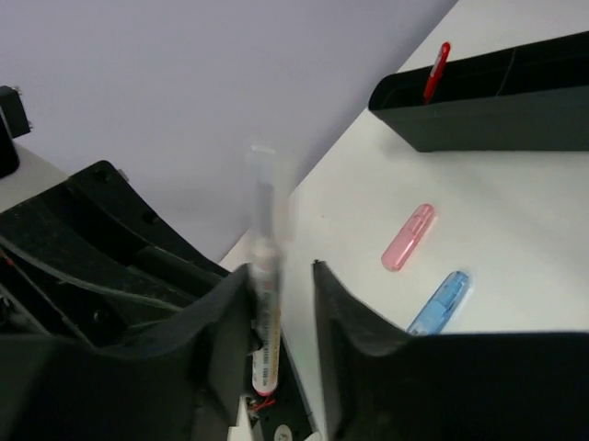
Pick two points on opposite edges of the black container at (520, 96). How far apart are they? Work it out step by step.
Physical size ≈ 9.5 cm
Edge pixels: (478, 56), (479, 149)
Size in the image = √((479 − 478)² + (149 − 56)²) = 93 px
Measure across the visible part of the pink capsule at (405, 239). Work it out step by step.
Physical size ≈ 8.5 cm
Edge pixels: (387, 267), (429, 205)
Size in the image = √((429 − 387)² + (267 − 205)²) = 75 px
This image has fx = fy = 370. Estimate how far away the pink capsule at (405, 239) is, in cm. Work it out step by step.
Depth = focal length × physical size / size in the image = 370 × 8.5 / 75 = 41.9 cm
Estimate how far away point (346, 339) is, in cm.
7.2
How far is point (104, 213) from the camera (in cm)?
17.0
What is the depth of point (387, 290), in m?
0.41
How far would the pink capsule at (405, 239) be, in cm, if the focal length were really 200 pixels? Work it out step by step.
Depth = focal length × physical size / size in the image = 200 × 8.5 / 75 = 22.7 cm
